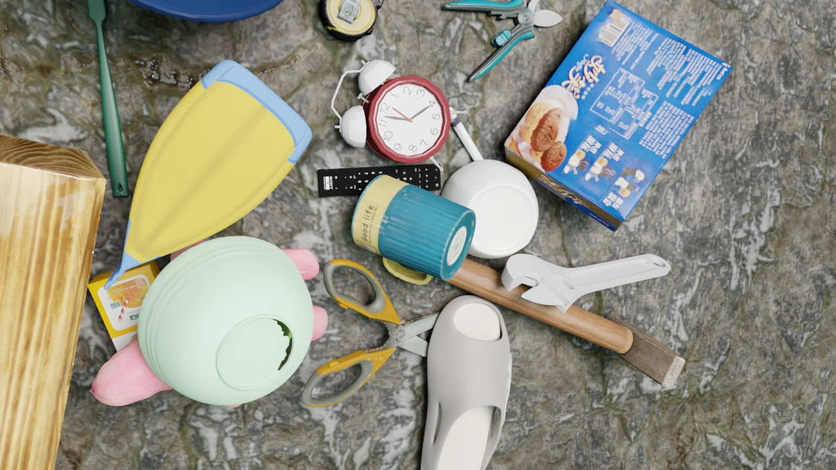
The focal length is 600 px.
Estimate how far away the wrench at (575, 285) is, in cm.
72.0
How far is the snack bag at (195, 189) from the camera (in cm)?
54.4
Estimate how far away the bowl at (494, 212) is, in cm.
67.6
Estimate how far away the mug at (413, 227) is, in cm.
63.5
